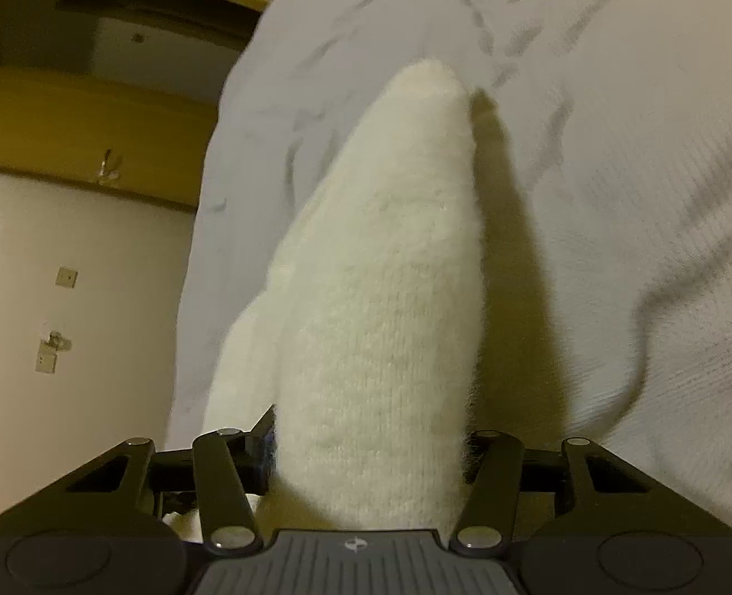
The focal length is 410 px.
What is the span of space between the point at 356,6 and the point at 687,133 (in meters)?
0.468

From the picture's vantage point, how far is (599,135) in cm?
15.7

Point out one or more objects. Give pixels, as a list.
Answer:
- cream knit garment (389,278)

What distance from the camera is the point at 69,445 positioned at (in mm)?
1299

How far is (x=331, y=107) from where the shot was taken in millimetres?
429

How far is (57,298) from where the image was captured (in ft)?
4.934

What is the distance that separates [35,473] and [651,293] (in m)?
1.880

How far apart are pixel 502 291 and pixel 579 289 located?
0.042 metres

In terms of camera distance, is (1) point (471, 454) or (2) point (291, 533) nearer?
(2) point (291, 533)

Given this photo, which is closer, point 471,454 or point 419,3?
point 471,454

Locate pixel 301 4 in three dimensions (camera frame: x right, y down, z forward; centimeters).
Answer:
(-12.6, -60.7, 69.4)

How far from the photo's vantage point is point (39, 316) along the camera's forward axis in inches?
55.93

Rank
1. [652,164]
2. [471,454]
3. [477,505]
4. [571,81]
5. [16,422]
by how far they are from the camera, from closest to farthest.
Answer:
[477,505] → [471,454] → [652,164] → [571,81] → [16,422]

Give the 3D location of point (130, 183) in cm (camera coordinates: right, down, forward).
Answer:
(-110.1, -55.5, 169.0)

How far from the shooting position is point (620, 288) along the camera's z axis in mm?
138

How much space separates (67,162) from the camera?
1.500 m

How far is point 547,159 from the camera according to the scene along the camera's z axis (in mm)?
181

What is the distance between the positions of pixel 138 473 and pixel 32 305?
1.959m
